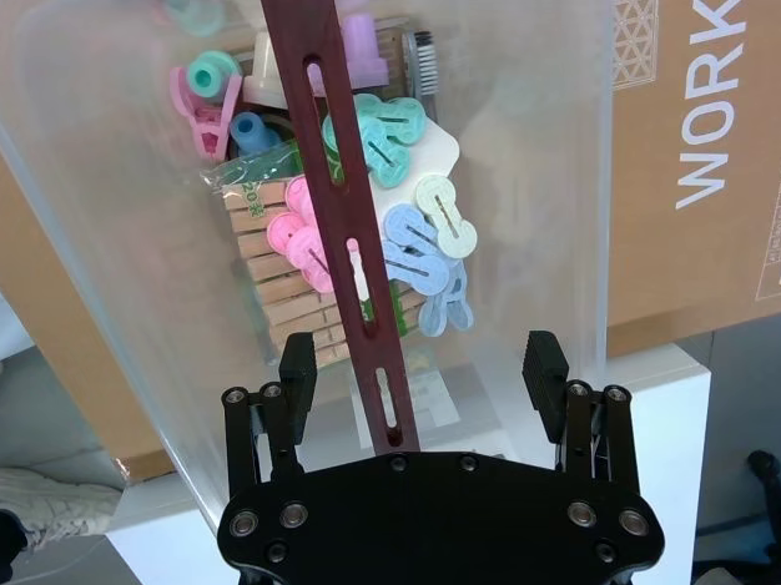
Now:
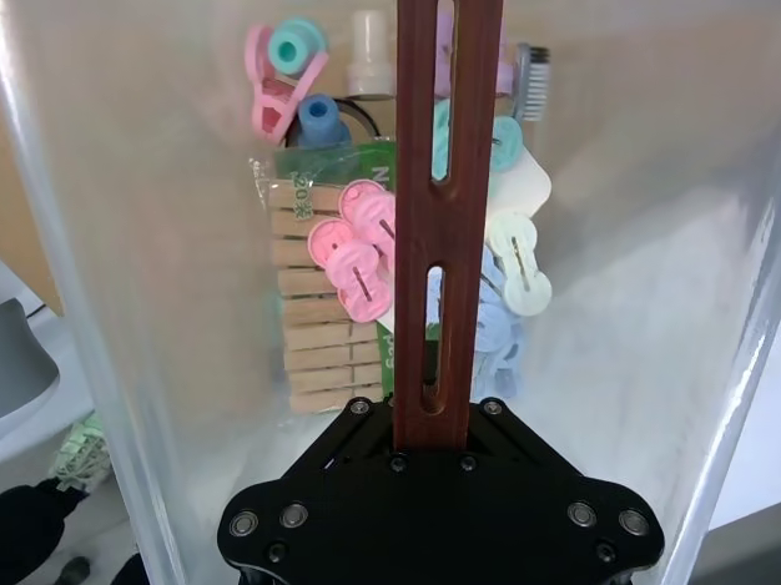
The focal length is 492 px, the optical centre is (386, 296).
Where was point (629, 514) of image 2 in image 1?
on the gripper
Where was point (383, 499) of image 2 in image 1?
on the gripper
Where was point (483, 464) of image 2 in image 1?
on the gripper
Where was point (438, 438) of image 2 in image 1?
moved
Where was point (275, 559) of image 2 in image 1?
on the gripper
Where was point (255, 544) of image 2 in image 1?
on the gripper
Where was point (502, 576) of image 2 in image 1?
on the gripper
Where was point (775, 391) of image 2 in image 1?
[674, 522]
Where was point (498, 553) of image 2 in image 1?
on the gripper
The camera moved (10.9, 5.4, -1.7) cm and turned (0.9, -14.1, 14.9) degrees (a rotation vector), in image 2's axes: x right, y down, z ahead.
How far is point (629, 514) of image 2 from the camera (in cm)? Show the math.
Same point in image 1: it moves with the camera, so can't triangulate
Depth by eye ≈ 10.8 cm
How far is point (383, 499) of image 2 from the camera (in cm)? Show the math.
Same point in image 1: it moves with the camera, so can't triangulate
Depth by eye ≈ 11.3 cm
